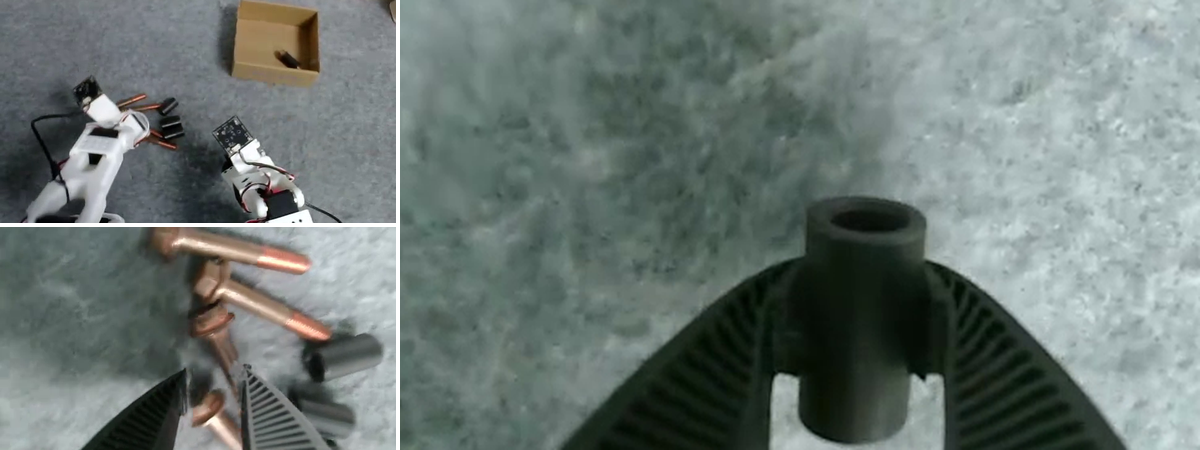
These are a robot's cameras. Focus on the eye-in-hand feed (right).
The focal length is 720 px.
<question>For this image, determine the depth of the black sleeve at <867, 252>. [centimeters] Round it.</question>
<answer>11 cm.</answer>
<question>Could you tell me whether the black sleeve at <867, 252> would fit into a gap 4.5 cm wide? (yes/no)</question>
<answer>Yes.</answer>
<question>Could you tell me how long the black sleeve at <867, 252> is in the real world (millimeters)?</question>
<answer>38 mm.</answer>
